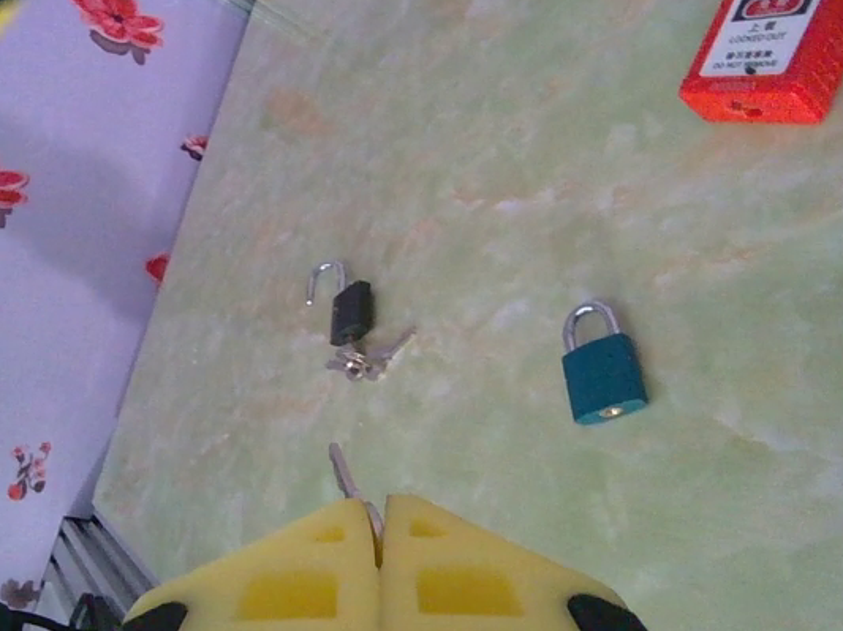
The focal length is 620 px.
1. If a gradient fades the image to black at its bottom edge, which of the red padlock @ column 777, row 41 or the small teal padlock @ column 603, row 367 would be dimmed more?
the small teal padlock
2. Which sits closer to the frame's right border: the red padlock @ column 777, row 41 or the black padlock @ column 350, row 309?
the red padlock
3. Suppose the image is rotated 180 degrees. Which of the small teal padlock @ column 603, row 367 or the red padlock @ column 777, row 41 would end up nearer the top edge?
the small teal padlock
4. Which is horizontally closer to the image's left edge, the small teal padlock @ column 603, row 367 or the black padlock @ column 350, row 309?
the black padlock
5. Tap the small teal padlock @ column 603, row 367 on its right side, camera view. Does the small teal padlock @ column 603, row 367 end up farther or closer, relative to the red padlock @ column 777, row 41?
farther
